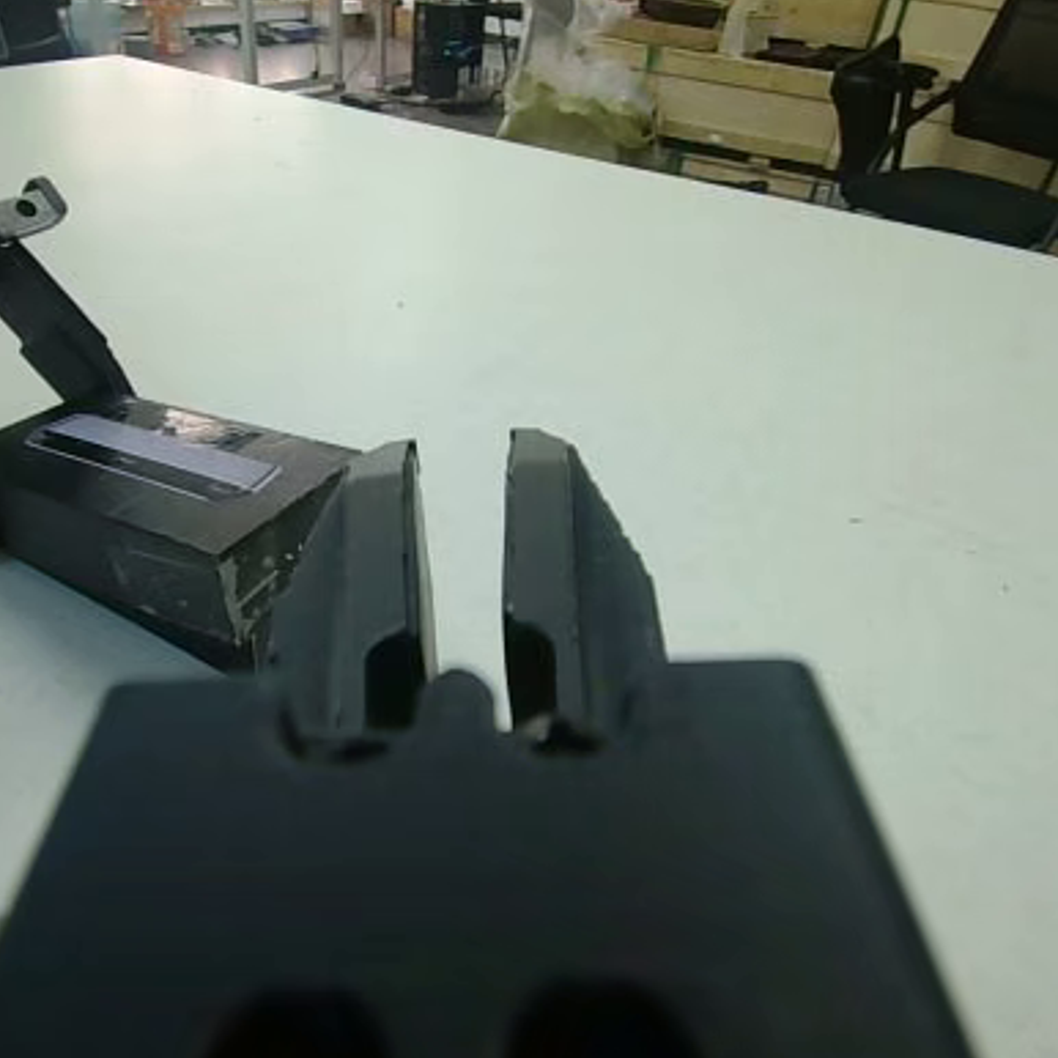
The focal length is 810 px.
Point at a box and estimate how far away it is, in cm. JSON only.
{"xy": [171, 513], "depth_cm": 19.7}
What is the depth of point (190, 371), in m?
0.33
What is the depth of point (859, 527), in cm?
27.6
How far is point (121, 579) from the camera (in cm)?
20.6
